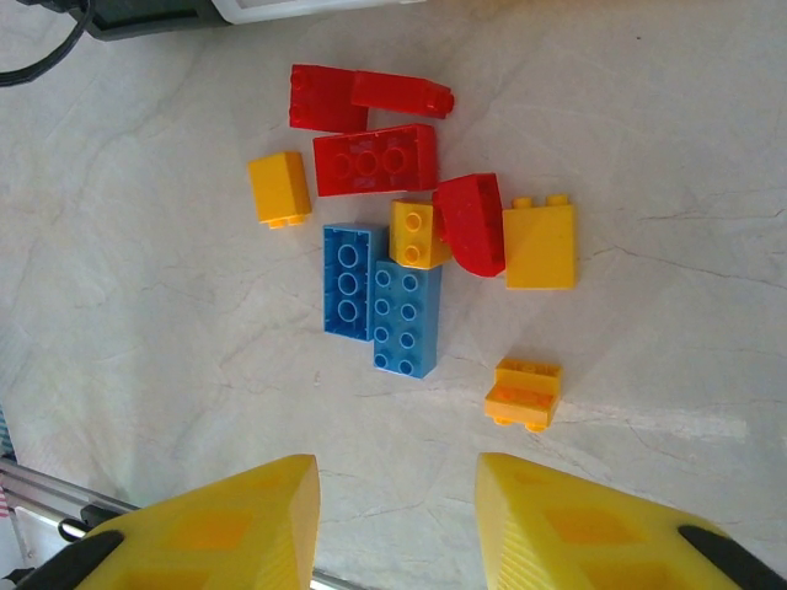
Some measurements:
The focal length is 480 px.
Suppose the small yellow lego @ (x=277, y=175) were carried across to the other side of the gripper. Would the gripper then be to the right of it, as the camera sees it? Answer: No
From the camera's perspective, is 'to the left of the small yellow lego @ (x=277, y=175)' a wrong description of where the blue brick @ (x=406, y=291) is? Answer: Yes
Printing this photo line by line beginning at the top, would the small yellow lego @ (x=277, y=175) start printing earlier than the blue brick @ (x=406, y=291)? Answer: Yes
